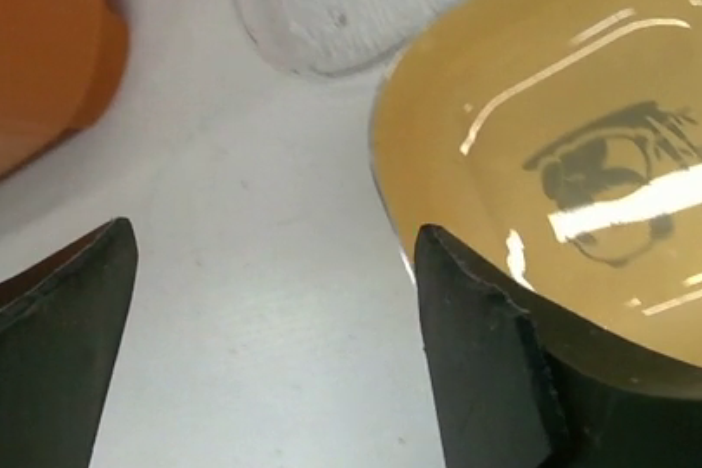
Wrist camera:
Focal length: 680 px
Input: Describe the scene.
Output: A pale surface is seen from above, with two dark gripper fingers reaching in from the bottom. On the right is a shiny, yellowish rounded item with a dark printed design and bright reflections. Part of an orange object is at the top left, and a clear item is at the top.
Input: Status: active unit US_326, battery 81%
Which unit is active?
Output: The active unit is US_326.
Input: Given the gripper's current pointing direction, how far ahead of the fingertips is the yellow plate near (631, 127) in inches?
Output: 3.0 in.
Input: Compute the lateral displacement of the yellow plate near (631, 127) from the center of the fingertips. I need it in inches.
Output: 4.7 in to the right.
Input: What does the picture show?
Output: A close-up view past two dark gripper fingers of a shiny yellowish item, a clear item and part of an orange object on a pale surface.
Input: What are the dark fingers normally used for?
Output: Gripping and picking up objects.
